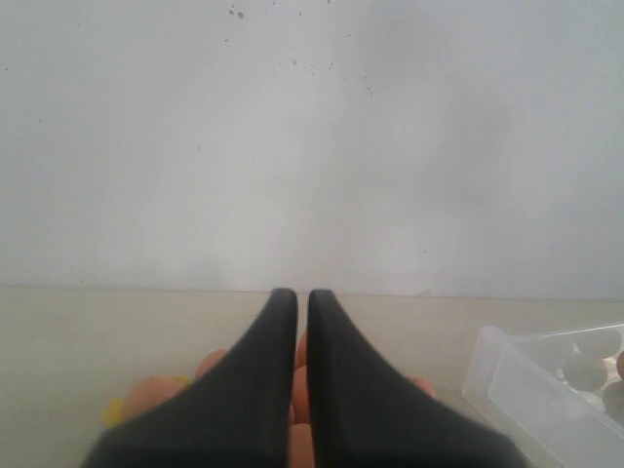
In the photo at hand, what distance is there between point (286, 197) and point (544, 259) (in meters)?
0.386

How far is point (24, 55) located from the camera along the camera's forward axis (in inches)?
18.30

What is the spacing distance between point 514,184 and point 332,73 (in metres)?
0.284

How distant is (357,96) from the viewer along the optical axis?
1.783ft

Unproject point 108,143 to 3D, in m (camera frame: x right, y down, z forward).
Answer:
(-0.212, -0.072, 0.510)

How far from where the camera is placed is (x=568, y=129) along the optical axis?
2.004ft

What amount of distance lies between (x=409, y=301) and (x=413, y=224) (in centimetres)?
10.8

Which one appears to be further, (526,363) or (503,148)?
(503,148)

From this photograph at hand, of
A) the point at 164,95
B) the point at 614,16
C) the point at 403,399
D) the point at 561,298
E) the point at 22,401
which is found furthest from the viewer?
the point at 561,298

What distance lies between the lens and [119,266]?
562mm

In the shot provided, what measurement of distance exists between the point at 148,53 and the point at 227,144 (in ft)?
0.394

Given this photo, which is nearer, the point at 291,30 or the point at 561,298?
the point at 291,30

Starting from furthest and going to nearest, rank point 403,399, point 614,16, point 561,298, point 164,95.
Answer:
point 561,298 > point 614,16 > point 164,95 > point 403,399

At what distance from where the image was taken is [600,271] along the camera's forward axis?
71.1 cm

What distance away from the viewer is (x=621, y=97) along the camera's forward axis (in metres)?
0.608

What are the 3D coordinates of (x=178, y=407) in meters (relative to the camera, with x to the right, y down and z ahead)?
(-0.017, 0.026, 0.065)

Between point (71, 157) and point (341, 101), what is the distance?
0.296m

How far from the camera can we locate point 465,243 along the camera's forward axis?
647 millimetres

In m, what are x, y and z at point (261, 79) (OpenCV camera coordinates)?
(-0.052, -0.143, 0.517)

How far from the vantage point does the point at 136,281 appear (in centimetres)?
57.3

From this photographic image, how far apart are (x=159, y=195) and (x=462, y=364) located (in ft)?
1.243

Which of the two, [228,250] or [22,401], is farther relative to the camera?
[228,250]

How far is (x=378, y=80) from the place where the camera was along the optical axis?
1.780 feet
